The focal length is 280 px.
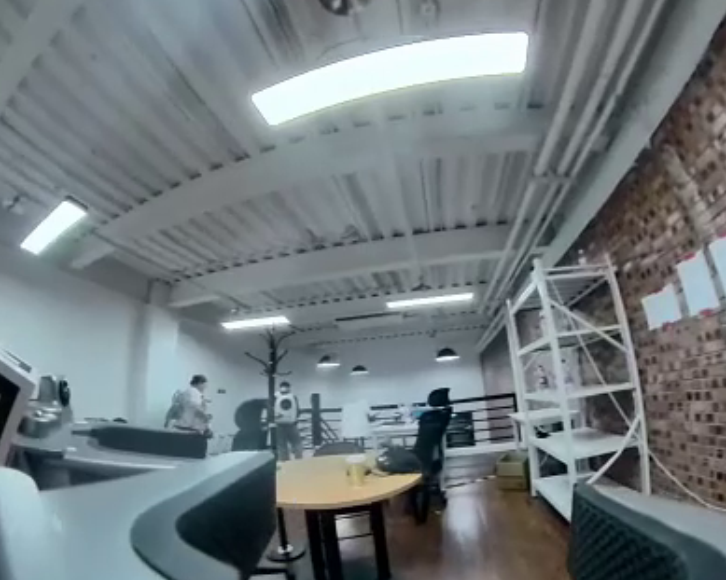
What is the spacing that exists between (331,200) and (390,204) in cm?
58.2

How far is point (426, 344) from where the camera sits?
5.029 m

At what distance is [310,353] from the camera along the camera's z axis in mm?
5514

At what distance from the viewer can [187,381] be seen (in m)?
4.251

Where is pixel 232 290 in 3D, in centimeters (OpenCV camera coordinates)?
(-181.3, -2.4, 385.7)

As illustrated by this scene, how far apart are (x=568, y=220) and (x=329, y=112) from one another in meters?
2.273

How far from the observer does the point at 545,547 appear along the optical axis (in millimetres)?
1091

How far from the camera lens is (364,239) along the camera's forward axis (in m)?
3.415

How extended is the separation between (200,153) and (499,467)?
396.0 centimetres

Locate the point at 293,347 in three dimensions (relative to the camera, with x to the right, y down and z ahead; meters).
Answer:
(-1.430, 1.159, 5.708)

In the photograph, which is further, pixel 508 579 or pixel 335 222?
pixel 335 222

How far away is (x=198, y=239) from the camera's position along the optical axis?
3214mm

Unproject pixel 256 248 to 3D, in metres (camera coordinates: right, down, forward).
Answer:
(-1.328, -0.521, 3.520)

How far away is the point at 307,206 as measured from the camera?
2.806 m

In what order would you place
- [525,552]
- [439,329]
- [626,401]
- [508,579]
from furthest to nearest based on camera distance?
[439,329] > [626,401] > [525,552] > [508,579]

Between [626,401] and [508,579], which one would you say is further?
[626,401]

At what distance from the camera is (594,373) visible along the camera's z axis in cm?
186.8

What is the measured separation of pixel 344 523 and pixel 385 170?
306.1 centimetres

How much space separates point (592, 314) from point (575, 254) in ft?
2.005

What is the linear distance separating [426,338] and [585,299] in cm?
325.5

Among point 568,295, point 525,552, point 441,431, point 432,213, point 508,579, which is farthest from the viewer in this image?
point 432,213

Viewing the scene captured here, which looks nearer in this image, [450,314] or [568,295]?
[568,295]

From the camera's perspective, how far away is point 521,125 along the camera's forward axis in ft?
5.254
